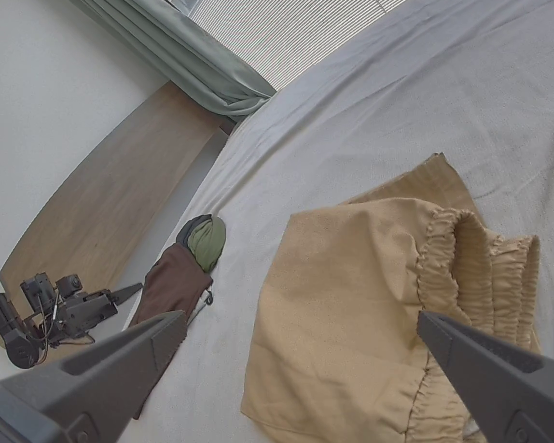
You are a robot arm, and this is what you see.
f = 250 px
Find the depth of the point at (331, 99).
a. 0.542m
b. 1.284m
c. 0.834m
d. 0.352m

a

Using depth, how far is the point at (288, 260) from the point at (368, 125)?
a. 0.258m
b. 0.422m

a

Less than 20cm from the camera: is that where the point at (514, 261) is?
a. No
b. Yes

b

